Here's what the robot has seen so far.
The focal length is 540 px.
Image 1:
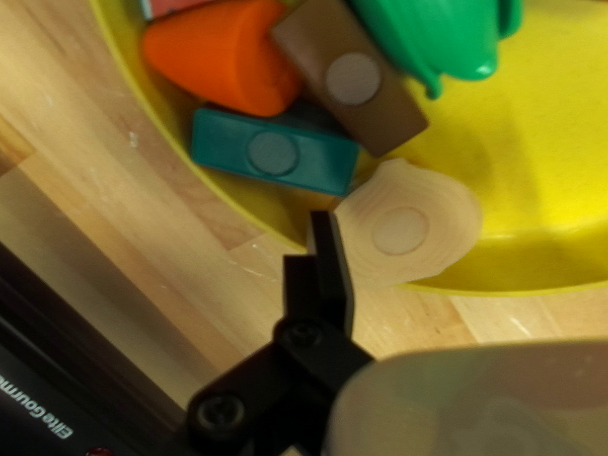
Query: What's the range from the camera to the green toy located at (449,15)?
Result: 14.0 centimetres
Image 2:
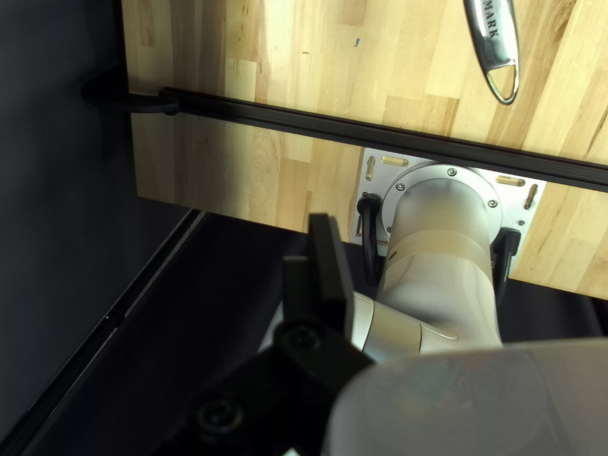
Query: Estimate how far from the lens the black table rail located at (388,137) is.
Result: 56.2 centimetres
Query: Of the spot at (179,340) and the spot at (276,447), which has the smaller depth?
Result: the spot at (276,447)
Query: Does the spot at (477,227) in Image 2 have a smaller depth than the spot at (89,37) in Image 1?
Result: no
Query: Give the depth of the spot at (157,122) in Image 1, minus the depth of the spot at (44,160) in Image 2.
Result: -43.9 centimetres
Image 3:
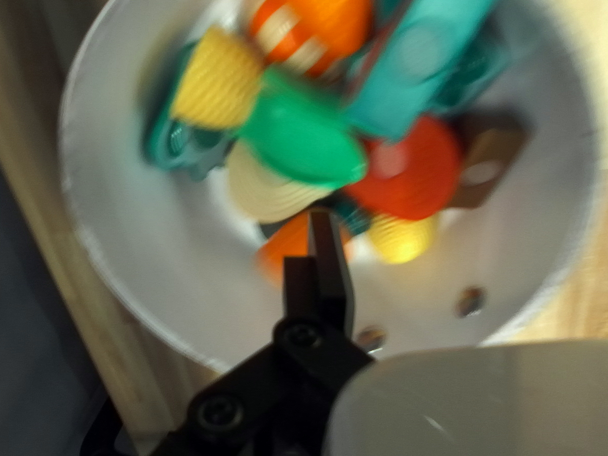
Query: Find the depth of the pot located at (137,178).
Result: 23.5 centimetres
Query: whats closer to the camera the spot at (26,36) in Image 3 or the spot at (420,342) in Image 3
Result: the spot at (420,342) in Image 3
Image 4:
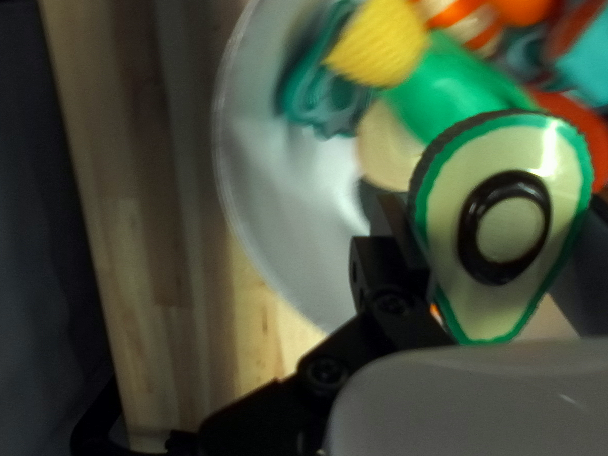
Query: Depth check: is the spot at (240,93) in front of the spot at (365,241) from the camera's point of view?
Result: no
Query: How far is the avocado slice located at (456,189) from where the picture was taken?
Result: 13.1 centimetres
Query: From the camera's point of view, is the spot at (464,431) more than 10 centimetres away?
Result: no
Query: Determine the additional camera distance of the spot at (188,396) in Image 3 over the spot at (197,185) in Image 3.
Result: 23.5 centimetres
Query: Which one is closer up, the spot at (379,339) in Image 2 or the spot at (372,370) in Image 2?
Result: the spot at (372,370) in Image 2
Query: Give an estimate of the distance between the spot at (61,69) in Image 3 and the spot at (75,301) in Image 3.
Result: 20.8 centimetres
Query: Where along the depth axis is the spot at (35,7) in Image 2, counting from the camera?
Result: 54.5 centimetres
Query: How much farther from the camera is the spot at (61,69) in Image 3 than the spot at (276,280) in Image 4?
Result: 12.9 centimetres
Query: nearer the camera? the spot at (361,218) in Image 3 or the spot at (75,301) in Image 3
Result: the spot at (361,218) in Image 3
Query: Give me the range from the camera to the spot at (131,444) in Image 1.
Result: 23.3 centimetres
